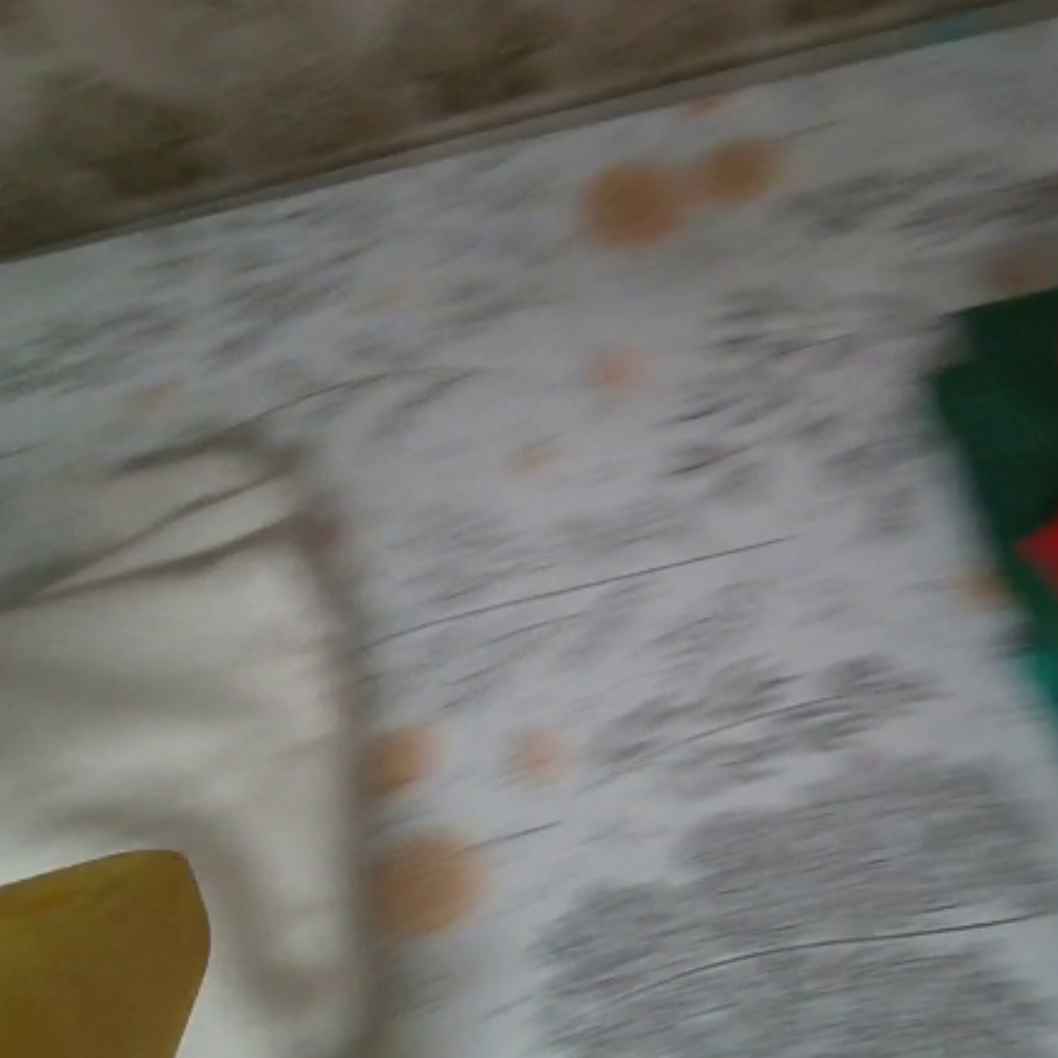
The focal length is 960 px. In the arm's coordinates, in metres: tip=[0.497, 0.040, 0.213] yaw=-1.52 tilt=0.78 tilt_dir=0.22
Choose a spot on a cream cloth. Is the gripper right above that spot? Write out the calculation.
Cream cloth: pixel (155, 704)
Spot straight below the gripper: (780, 865)
Gap right in the picture ≈ -0.206 m
Gap up in the picture ≈ 0.054 m
Picture right, in the arm's axes = (cos(yaw), sin(yaw)) = (cos(-1.52), sin(-1.52)) = (0.051, -0.999)
Picture up, in the arm's axes = (-sin(yaw), cos(yaw)) = (0.999, 0.051)
Move = gap right · picture right + gap up · picture up = -0.206 · (0.051, -0.999) + 0.054 · (0.999, 0.051) = (0.043, 0.209) m
New position = tip + move = (0.497, 0.040) + (0.043, 0.209) = (0.540, 0.249) m
Distance to move = √(0.043² + 0.209²) = 0.213 m
Lined up (within 0.02 m)? 0.213 ≥ 0.02, so no
